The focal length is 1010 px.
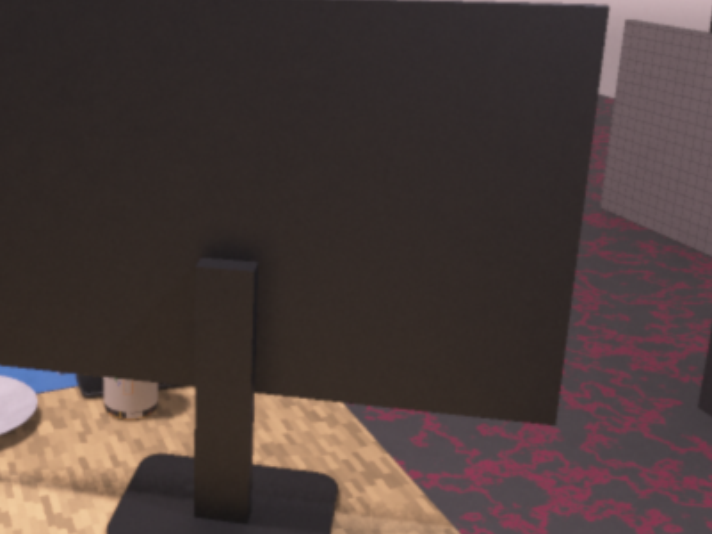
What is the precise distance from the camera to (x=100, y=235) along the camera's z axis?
95.5 cm

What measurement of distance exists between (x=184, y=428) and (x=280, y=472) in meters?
0.16

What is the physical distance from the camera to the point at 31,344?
1.00 meters

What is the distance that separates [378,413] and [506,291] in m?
1.78

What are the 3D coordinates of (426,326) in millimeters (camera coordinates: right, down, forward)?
(63, 55, 963)

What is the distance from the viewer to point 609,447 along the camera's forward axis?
2623 mm

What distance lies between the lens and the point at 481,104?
2.917 ft

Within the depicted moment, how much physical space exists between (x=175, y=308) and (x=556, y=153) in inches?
14.89

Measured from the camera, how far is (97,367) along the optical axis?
1004 mm

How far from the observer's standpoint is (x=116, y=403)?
120.3cm

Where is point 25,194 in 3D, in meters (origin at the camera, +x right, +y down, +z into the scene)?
(-0.318, -0.069, 0.946)

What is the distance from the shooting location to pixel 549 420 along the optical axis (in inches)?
38.82

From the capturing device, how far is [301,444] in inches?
47.10
